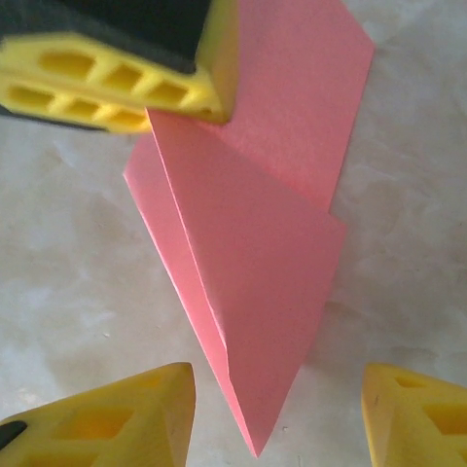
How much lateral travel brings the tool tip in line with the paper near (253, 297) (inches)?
0.3 inches to the left
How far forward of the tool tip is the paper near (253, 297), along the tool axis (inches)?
~1.8 inches
